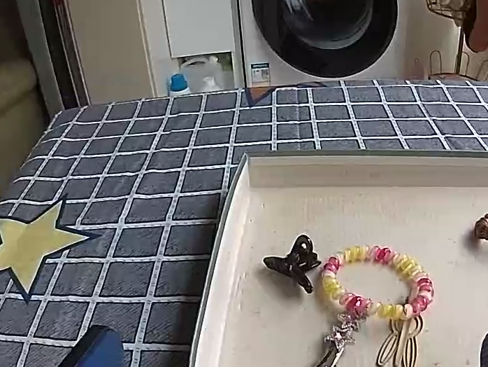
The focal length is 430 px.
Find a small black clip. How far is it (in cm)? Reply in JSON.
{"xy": [298, 262], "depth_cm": 27.8}
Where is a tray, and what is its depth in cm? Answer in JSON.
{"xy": [260, 331], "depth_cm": 25.3}
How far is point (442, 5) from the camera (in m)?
1.280
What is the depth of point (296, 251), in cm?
28.0
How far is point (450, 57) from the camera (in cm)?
147.9
